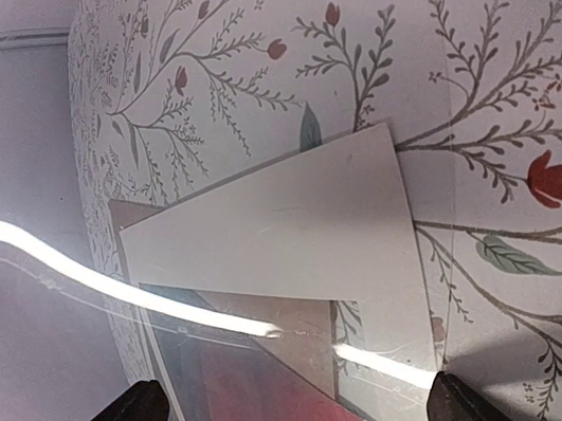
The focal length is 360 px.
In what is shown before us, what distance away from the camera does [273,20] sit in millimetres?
118

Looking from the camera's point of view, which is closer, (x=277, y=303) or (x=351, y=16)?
(x=351, y=16)

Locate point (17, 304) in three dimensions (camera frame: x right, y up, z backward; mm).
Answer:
(-469, -163, -509)

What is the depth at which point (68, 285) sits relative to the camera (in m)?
0.553

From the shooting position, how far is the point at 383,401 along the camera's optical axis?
10.9cm

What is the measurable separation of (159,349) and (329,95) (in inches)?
12.00

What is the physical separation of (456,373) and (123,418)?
0.090 meters

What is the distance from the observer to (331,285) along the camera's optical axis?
0.121 m

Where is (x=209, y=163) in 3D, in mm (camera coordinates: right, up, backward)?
(-35, 23, -170)

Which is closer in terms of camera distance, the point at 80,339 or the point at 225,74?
the point at 225,74

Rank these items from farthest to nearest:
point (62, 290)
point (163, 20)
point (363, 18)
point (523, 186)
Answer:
point (62, 290), point (163, 20), point (363, 18), point (523, 186)

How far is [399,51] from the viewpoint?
0.085 m

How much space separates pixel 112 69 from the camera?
0.281m

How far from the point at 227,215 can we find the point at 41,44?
24.06 inches

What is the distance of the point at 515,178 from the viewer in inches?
2.70

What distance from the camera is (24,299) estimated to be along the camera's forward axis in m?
0.519

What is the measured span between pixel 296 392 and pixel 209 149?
0.394ft

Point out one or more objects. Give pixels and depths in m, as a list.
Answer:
- mat [278, 230]: 0.137 m
- sheet [268, 378]: 0.166 m
